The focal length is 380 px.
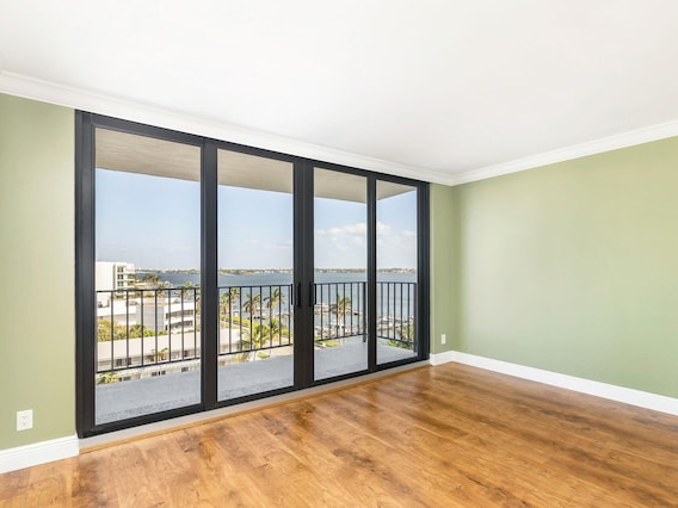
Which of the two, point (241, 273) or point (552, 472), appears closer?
point (552, 472)

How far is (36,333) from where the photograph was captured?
97.9 inches

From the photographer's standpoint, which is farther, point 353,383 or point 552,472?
point 353,383

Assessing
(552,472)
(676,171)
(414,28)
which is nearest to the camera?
(414,28)

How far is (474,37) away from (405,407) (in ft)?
9.60

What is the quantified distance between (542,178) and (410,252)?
1.75m

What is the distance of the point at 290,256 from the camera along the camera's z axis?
3.81m

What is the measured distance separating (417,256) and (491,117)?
7.22 feet

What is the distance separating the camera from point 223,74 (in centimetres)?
239

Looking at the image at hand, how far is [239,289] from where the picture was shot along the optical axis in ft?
15.0

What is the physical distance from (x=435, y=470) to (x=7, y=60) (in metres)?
3.54

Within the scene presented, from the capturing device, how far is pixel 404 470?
2.35 m

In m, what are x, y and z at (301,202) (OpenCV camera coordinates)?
(-0.38, -0.52, 3.80)

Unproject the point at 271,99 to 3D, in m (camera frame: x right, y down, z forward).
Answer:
(-0.49, -1.12, 2.75)

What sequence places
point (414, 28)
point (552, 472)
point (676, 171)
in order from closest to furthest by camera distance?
point (414, 28) → point (552, 472) → point (676, 171)

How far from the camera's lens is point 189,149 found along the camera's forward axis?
3.42 m

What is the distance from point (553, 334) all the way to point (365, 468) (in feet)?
9.00

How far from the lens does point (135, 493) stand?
2.16 m

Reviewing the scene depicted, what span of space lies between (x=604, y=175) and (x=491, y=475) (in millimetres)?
3012

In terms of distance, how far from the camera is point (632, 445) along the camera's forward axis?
8.70 ft

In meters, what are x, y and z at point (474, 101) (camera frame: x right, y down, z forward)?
(1.00, -1.12, 2.76)

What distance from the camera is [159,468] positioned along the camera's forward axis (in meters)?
2.42

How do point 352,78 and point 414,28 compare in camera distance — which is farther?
point 352,78
